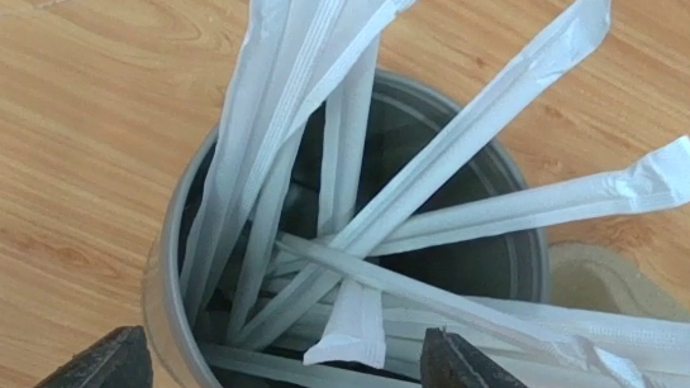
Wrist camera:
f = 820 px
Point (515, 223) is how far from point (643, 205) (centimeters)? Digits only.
3.7
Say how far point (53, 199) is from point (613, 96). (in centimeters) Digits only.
27.7
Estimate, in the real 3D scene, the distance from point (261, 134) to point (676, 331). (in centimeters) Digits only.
10.5
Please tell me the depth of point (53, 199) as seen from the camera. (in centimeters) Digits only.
34.2
